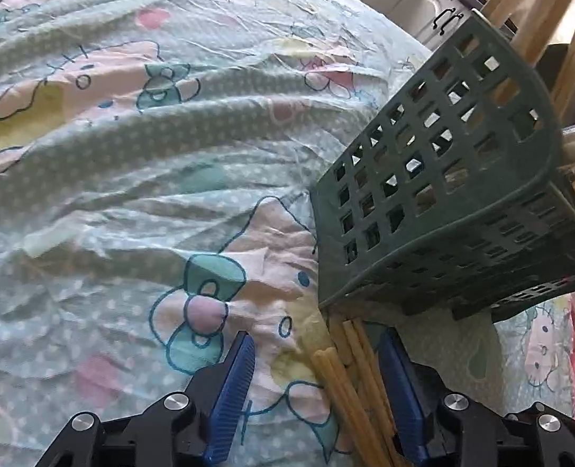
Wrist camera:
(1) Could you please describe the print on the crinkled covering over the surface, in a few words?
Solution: Colourful, cartoon-like shapes with dark outlines
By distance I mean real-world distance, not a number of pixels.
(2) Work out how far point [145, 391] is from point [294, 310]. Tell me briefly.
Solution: Just about 6.7 centimeters.
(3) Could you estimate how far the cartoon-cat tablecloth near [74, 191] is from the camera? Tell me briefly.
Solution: I'd say 10.8 centimeters.
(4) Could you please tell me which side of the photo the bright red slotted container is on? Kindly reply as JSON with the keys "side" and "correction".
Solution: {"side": "right", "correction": "The slotted container is dark grey-green, not bright red."}
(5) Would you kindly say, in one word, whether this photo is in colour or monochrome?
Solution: Colour
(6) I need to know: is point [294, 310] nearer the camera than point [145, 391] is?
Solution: No.
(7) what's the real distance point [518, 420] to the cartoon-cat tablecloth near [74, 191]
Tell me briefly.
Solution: Around 16.7 centimeters, point to point.
